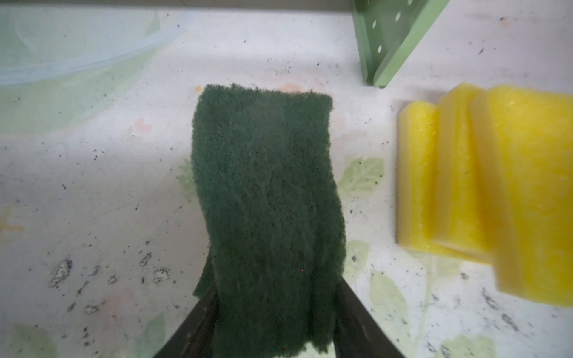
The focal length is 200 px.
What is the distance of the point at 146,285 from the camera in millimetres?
144

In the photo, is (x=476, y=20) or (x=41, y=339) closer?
(x=41, y=339)

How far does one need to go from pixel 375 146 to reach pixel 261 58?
13.8cm

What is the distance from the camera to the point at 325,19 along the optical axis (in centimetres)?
22.4

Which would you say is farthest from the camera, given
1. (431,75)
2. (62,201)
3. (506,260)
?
(431,75)

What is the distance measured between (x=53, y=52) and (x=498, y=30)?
479 millimetres

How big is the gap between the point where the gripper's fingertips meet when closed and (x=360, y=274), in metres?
0.088

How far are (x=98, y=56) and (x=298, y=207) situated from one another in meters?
0.247

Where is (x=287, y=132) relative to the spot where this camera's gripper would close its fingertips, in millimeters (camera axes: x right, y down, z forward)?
(5, -69, 4)

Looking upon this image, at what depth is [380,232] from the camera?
16.2cm

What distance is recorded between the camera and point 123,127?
0.178 meters

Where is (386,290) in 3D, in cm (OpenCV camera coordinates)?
(8.0, 8.2, 15.0)

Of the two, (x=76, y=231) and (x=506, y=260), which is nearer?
(x=506, y=260)

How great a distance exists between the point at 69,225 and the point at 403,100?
1.000 feet

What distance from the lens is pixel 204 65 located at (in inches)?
7.87

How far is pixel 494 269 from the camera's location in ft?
0.372

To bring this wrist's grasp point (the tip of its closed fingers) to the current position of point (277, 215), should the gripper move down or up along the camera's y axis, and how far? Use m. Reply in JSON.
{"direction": "up", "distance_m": 0.034}

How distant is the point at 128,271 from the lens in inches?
5.75

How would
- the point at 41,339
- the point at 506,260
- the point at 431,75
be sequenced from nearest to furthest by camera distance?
the point at 506,260, the point at 41,339, the point at 431,75

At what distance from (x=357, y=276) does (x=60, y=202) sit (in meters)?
0.236

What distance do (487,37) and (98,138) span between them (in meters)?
0.413

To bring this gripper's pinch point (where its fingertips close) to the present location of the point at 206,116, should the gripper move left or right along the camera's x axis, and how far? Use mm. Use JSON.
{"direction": "left", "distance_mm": 34}

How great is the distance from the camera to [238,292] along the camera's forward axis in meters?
0.079

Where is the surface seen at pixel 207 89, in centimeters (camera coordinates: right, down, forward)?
(-3.5, -3.8, 9.9)

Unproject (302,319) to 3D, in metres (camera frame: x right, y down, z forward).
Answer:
(0.009, 0.055, 0.080)

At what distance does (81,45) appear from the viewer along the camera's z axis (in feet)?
0.658

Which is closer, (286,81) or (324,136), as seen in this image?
(324,136)
